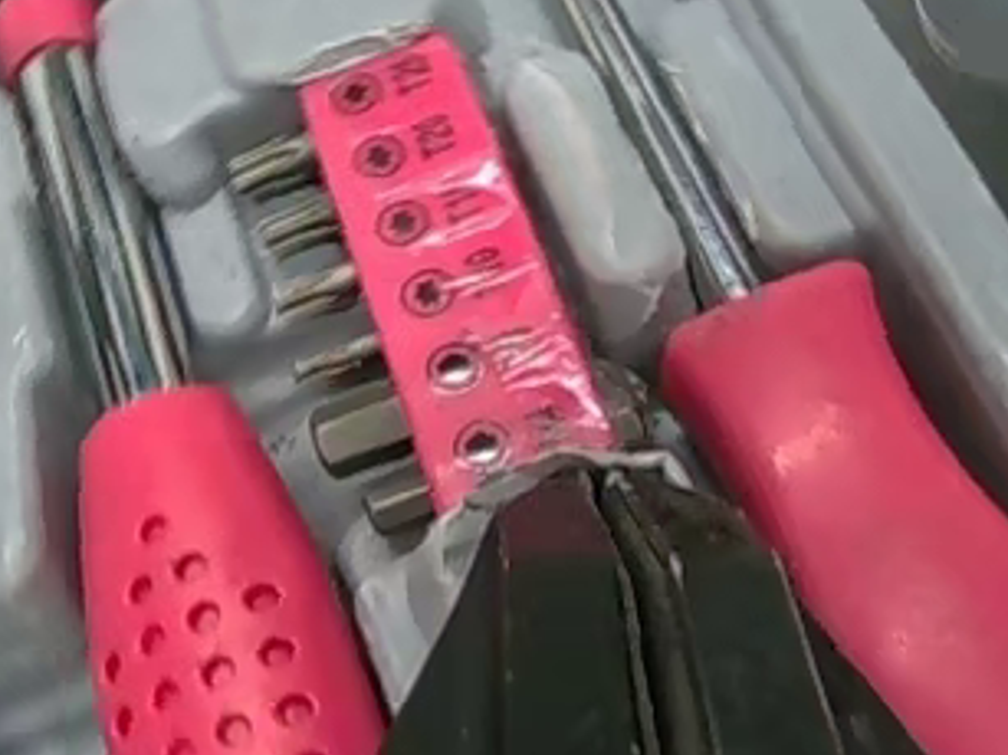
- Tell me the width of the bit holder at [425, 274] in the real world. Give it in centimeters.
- 1.4 cm
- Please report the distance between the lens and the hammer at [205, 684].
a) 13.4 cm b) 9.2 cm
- b
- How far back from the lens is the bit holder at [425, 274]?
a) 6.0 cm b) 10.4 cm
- b
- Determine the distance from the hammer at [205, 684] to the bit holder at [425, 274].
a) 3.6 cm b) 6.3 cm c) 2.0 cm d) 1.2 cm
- a
